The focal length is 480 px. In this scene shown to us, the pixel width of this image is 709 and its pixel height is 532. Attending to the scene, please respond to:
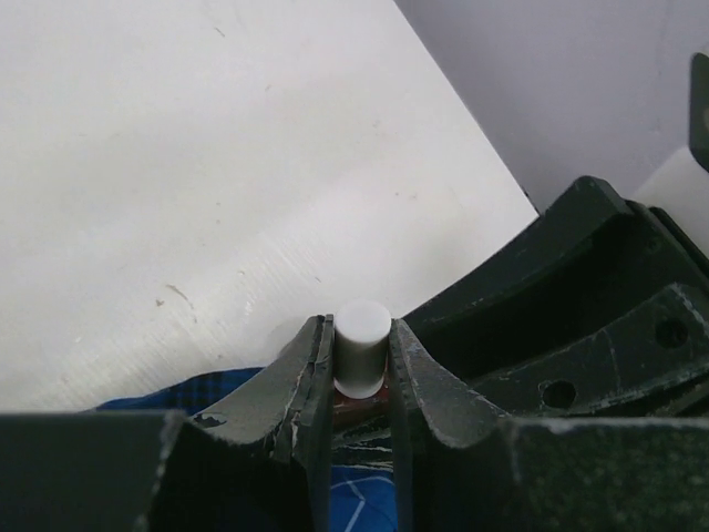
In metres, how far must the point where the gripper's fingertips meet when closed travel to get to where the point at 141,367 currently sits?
0.251

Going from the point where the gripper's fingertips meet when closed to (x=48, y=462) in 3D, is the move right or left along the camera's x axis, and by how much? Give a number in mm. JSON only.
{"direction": "left", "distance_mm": 24}

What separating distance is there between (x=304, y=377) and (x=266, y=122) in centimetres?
41.1

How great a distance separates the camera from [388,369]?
0.431ft

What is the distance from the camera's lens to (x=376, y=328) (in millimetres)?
130

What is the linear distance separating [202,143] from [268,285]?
0.448ft

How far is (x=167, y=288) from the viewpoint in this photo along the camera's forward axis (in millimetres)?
368

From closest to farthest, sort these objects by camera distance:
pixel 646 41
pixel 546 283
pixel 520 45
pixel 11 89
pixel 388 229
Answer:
pixel 546 283 < pixel 11 89 < pixel 388 229 < pixel 646 41 < pixel 520 45

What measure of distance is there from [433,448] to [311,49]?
0.542 m

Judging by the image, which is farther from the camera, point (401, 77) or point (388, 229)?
point (401, 77)

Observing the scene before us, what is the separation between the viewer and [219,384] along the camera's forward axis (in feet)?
1.080

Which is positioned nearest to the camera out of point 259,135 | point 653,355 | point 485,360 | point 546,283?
point 653,355

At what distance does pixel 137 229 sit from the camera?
0.369m

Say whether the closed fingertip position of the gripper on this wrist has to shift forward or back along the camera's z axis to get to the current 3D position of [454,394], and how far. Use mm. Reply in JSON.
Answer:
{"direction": "back", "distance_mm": 63}

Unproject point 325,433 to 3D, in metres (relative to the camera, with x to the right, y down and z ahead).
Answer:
(-0.007, 0.040, 0.115)

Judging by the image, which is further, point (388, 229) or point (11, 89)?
point (388, 229)

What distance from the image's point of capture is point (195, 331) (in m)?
0.370

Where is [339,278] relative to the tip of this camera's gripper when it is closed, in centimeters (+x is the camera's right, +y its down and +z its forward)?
(-1.7, -0.8, 31.2)

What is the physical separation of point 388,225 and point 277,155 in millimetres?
137

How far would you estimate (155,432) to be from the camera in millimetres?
38

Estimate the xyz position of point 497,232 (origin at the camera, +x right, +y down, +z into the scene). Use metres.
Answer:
(0.188, -0.044, 0.627)

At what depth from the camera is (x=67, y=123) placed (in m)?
0.364

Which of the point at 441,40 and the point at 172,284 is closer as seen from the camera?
the point at 172,284

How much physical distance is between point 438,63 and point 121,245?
526mm

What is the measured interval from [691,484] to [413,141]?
1.908ft

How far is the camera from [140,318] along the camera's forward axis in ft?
1.150

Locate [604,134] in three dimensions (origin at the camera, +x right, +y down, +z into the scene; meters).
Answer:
(0.343, -0.180, 0.647)
